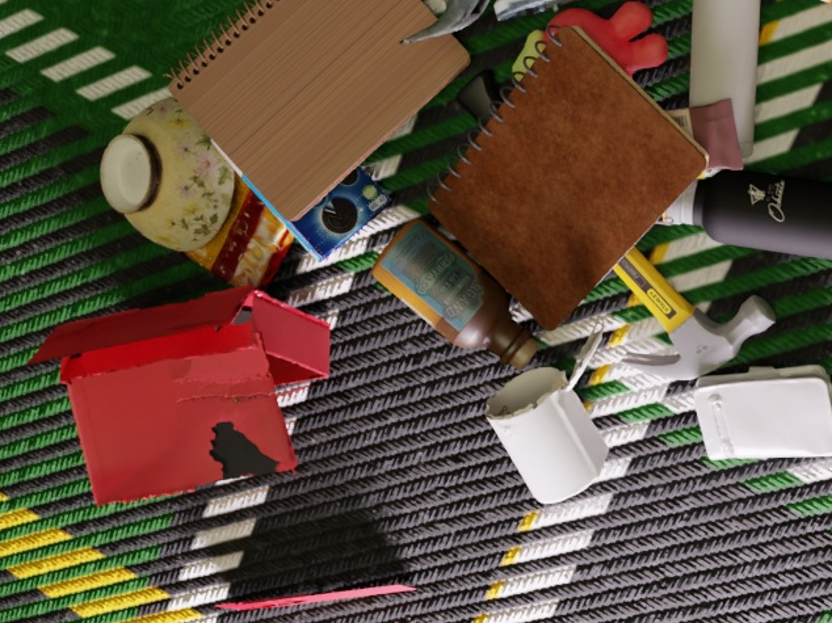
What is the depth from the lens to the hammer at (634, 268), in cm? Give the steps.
Edge pixels: (463, 88), (762, 333)
Real size parallel to the image plane ~ 33.0 cm
Size in pixels = sqrt((762 - 463)**2 + (333 - 88)**2) = 387 px
Focal length ~ 1200 px
Depth = focal length * real size / size in pixels = 1200 * 33.0 / 387 = 102.3 cm
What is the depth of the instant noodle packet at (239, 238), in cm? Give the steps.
Edge pixels: (267, 206), (217, 278)
Real size parallel to the image plane ~ 8.1 cm
Size in pixels = sqrt((267 - 217)**2 + (278 - 206)**2) = 88 px
Depth = focal length * real size / size in pixels = 1200 * 8.1 / 88 = 110.5 cm
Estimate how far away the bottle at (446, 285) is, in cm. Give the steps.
Edge pixels: (389, 242), (531, 361)
Real size parallel to the image plane ~ 16.2 cm
Size in pixels = sqrt((531 - 389)**2 + (361 - 242)**2) = 185 px
Depth = focal length * real size / size in pixels = 1200 * 16.2 / 185 = 105.1 cm
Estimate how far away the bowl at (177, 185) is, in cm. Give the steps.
Edge pixels: (116, 136), (216, 236)
Real size parallel to the image plane ~ 12.8 cm
Size in pixels = sqrt((216 - 116)**2 + (236 - 136)**2) = 141 px
Depth = focal length * real size / size in pixels = 1200 * 12.8 / 141 = 108.9 cm
